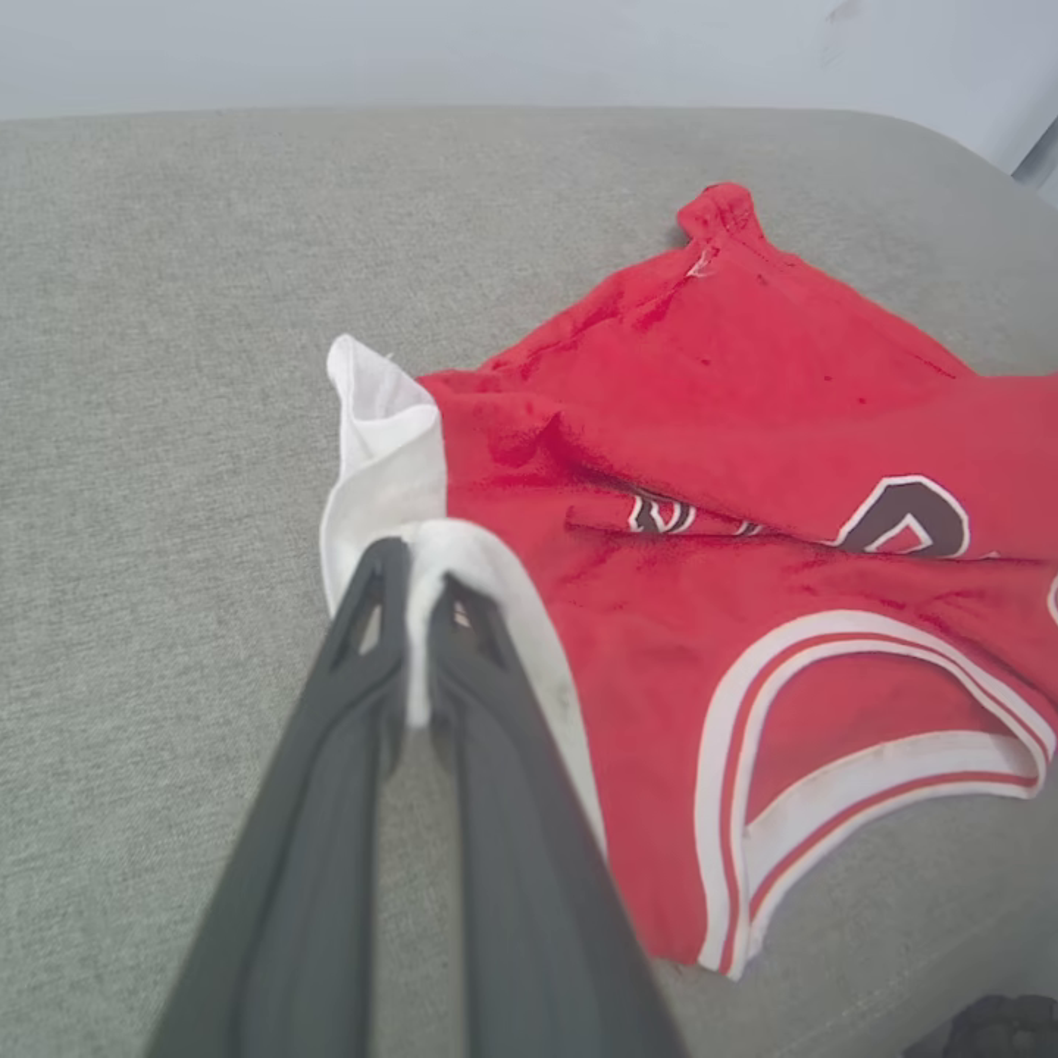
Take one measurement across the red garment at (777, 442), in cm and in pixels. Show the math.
Real size ≈ 25.4 cm
Opposite edges: (670, 251), (972, 791)
Apparent size = sqrt((972 - 670)^2 + (791 - 251)^2) = 619 px
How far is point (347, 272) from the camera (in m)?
0.318
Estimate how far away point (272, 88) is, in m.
0.586
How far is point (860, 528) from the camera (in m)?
0.250
